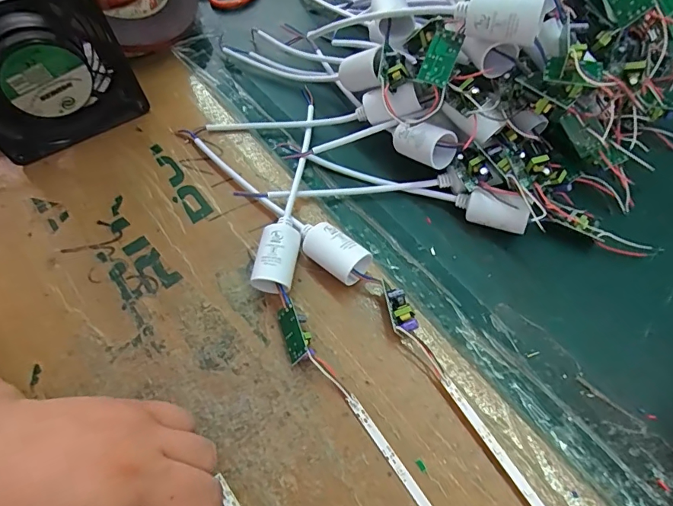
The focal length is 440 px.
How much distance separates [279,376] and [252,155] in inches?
7.52

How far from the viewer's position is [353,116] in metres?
0.36

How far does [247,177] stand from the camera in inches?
14.27

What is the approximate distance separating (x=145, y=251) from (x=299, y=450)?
183mm

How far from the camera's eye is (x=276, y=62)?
0.42 m

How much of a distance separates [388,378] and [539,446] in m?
0.10

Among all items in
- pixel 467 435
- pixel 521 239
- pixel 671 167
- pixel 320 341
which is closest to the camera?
pixel 467 435

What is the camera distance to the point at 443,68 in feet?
0.98

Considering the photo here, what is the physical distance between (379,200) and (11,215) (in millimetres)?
294

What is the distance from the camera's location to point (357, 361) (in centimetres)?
28.9

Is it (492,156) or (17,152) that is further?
(17,152)

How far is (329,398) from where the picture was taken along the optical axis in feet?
0.91

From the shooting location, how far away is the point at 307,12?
1.571 feet

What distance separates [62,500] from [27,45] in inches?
11.76

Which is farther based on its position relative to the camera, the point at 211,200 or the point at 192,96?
the point at 192,96

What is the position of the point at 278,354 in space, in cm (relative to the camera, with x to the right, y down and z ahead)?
(-3.9, 6.8, 29.2)

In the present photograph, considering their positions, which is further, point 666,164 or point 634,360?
point 666,164

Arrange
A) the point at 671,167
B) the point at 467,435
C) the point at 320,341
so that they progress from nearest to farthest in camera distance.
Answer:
the point at 467,435
the point at 320,341
the point at 671,167

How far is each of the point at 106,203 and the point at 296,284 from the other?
17.5 cm

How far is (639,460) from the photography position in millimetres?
263

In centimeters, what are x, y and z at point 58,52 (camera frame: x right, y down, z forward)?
(-20.4, -14.6, 31.9)

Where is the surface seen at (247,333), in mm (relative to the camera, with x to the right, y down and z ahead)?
(-61, 55, 299)

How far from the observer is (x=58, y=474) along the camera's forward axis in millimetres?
184
